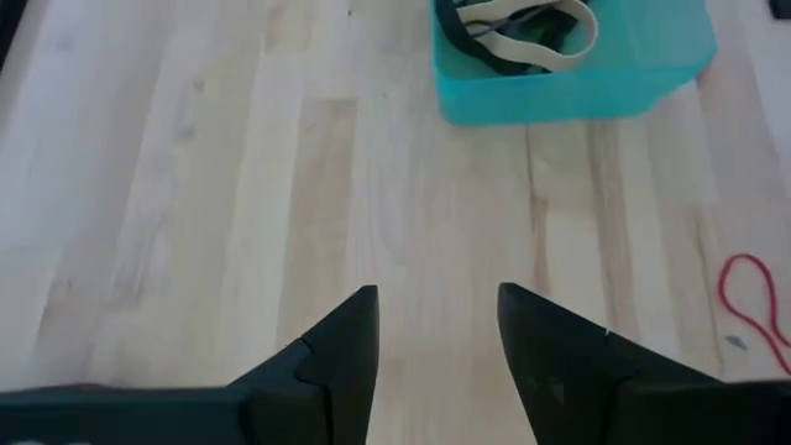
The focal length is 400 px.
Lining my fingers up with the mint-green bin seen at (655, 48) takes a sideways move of 19.4 centimetres right.
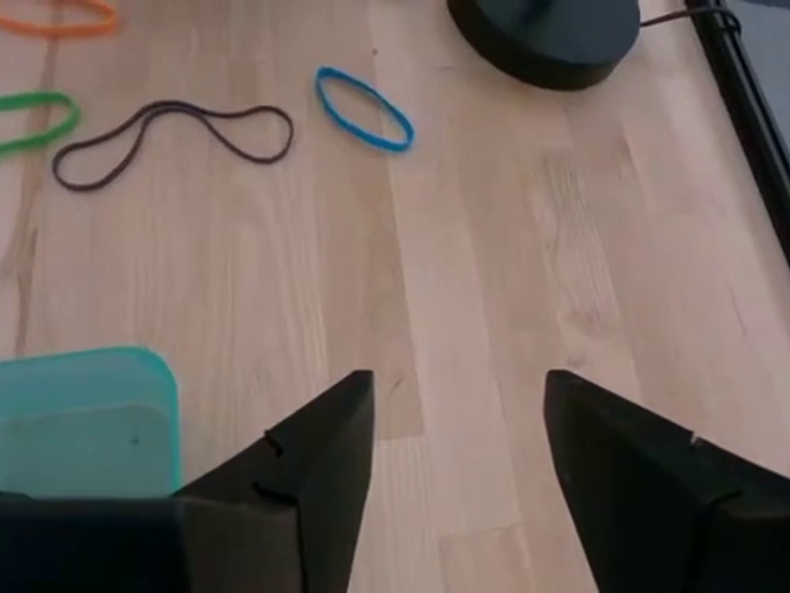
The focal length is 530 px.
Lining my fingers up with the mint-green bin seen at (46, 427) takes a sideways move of 16.9 centimetres left.
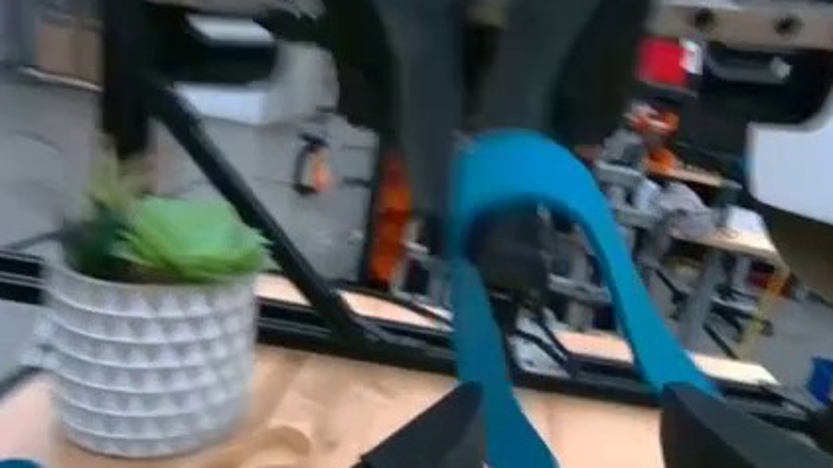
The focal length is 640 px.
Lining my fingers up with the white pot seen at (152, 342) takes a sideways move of 23.7 centimetres left.
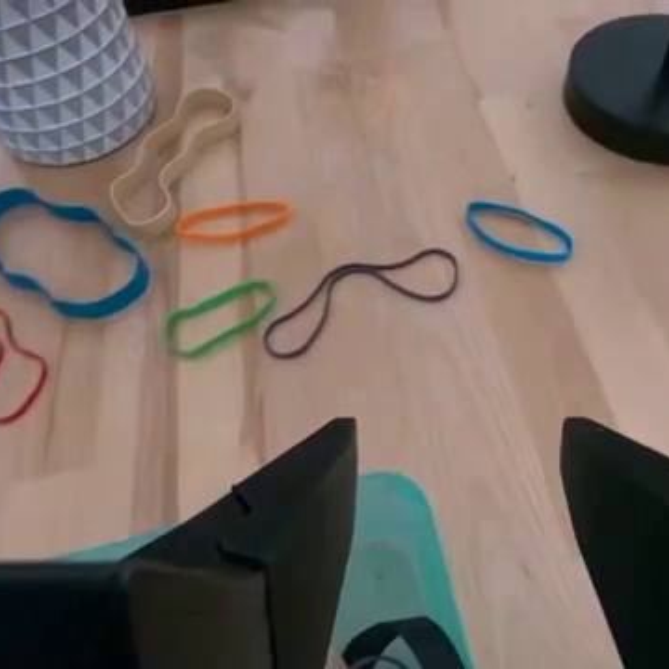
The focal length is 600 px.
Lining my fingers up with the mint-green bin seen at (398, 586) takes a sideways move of 1.1 centimetres left.
